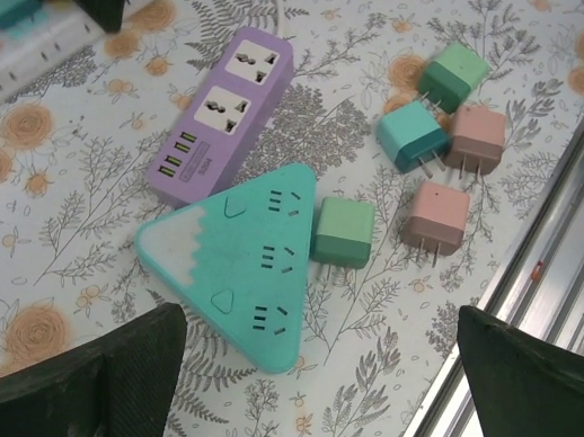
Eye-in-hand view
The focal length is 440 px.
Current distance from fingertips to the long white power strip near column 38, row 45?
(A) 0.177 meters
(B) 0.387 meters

B

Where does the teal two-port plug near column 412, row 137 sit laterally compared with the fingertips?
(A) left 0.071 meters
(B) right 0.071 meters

B

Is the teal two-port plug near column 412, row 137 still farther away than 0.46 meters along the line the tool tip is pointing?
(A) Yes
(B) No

B

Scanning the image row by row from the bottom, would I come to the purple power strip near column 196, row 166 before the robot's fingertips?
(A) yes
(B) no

B

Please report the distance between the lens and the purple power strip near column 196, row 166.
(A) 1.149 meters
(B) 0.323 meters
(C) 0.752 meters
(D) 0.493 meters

B

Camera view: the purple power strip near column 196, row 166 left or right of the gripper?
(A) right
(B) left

B

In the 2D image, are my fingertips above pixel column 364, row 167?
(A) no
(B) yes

A

